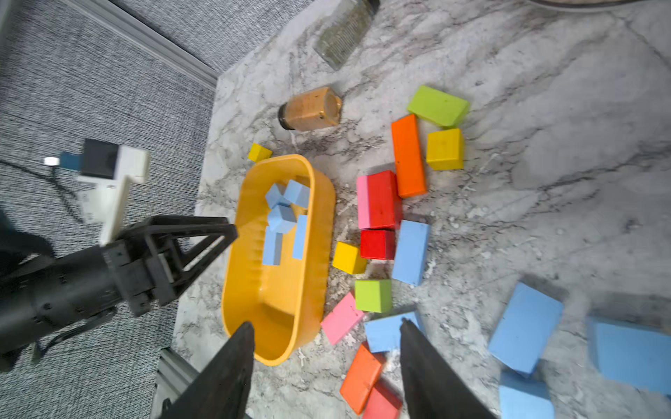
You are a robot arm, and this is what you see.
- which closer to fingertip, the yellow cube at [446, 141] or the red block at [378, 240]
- the red block
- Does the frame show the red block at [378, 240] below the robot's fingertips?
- no
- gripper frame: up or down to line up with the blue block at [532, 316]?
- down
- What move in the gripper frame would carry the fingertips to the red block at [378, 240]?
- right: 56 millimetres, down: 64 millimetres, forward: 154 millimetres
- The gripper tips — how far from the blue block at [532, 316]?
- around 186 millimetres
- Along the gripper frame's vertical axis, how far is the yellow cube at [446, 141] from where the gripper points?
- up: 34 millimetres
